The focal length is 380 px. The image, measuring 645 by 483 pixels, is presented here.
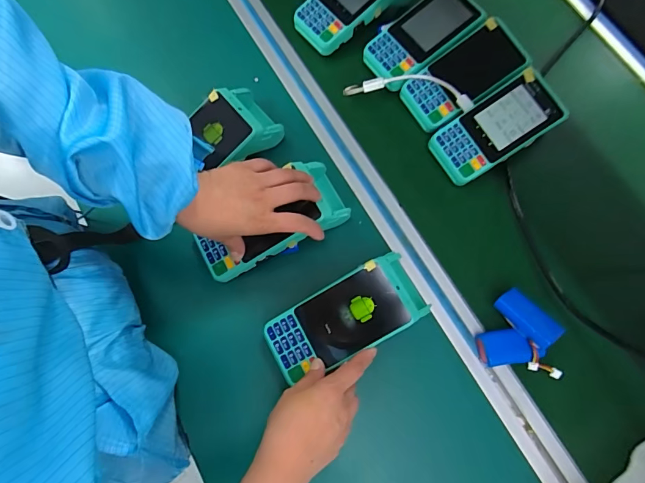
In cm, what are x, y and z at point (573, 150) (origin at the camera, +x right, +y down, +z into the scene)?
(34.5, -12.5, 51.9)

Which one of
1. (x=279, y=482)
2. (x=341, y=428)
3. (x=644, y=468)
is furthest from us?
(x=644, y=468)

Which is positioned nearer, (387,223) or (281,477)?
(281,477)

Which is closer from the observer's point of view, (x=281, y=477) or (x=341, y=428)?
(x=281, y=477)

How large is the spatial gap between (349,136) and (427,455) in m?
0.386

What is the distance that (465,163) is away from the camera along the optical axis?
1.506ft

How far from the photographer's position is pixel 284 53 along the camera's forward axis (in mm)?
526

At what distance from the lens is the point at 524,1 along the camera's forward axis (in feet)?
1.963

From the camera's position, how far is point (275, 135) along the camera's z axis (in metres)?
0.458

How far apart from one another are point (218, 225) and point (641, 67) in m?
0.663

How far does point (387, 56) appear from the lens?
49.5cm

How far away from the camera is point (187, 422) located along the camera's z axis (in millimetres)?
397

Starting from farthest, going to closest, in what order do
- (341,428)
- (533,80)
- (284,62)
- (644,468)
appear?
(284,62), (533,80), (644,468), (341,428)

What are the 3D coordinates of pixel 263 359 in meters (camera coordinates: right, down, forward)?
(-0.065, 0.131, 0.418)

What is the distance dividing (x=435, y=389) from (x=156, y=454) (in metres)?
0.293

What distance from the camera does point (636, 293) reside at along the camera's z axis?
1.534 ft

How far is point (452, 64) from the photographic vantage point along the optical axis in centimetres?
48.1

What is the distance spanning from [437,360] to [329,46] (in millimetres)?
421

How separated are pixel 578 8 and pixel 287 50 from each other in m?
0.445

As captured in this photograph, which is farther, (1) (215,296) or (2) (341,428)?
(1) (215,296)

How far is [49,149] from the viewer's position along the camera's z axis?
0.845 feet

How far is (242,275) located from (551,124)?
1.325 feet

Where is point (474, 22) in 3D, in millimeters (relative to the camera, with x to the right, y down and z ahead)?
(192, -277, 478)
